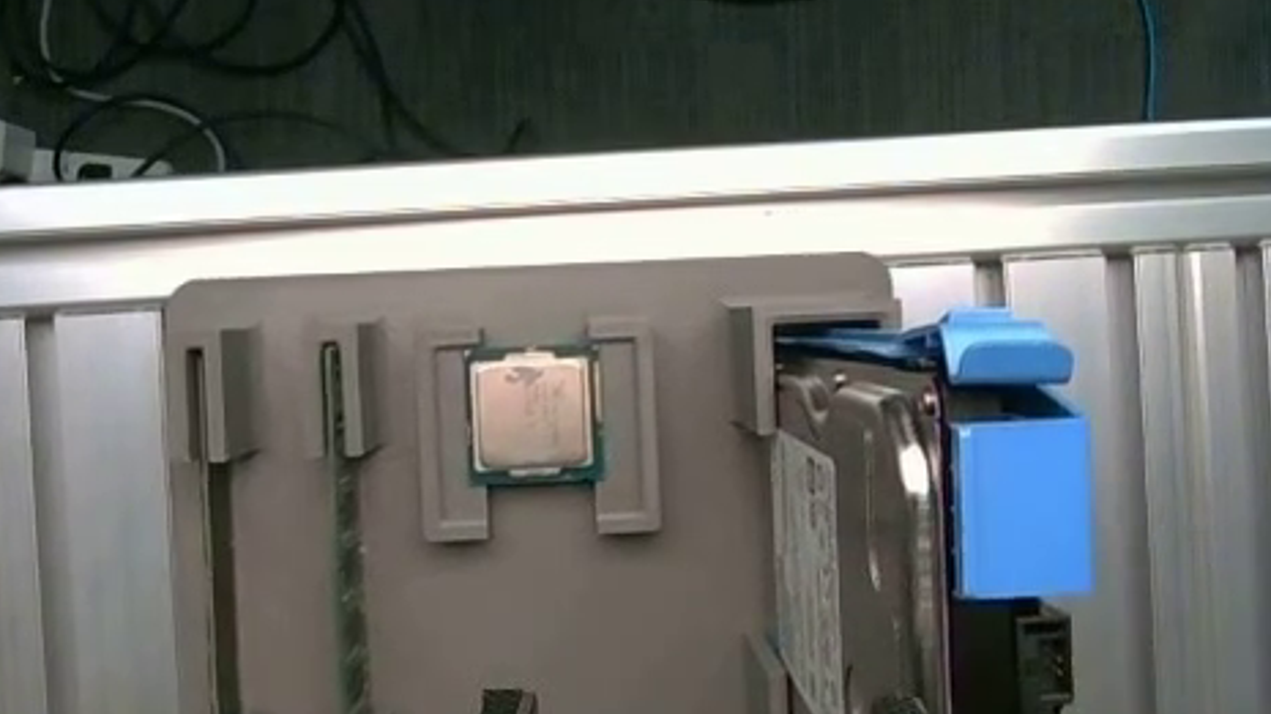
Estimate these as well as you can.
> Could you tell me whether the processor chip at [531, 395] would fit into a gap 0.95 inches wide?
No
